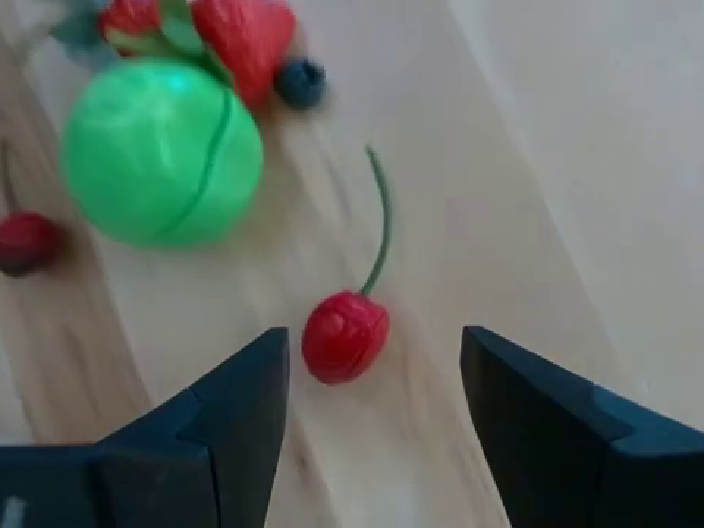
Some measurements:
Query: What's the distance to the red cherry at pixel x=345, y=336 from the camera position?
1. 26.6cm 2. 12.2cm 3. 5.6cm
Result: 2.
Query: Depth to the green ball at pixel x=163, y=150, please.
1. 7.7cm 2. 11.0cm
Result: 2.
Query: what's the real distance the green ball at pixel x=163, y=150 to the red cherry at pixel x=345, y=336
1. 6.3cm 2. 3.0cm
Result: 1.
Query: Depth estimate for point x=119, y=123, please.
1. 112.0cm 2. 10.9cm 3. 23.7cm 4. 51.5cm
Result: 2.
Query: Camera-to-point x=345, y=323 range?
1. 20.9cm 2. 12.2cm 3. 35.7cm
Result: 2.
Query: Estimate the distance that separates point x=584, y=282 and point x=119, y=123.
1. 7.2cm 2. 11.9cm
Result: 2.
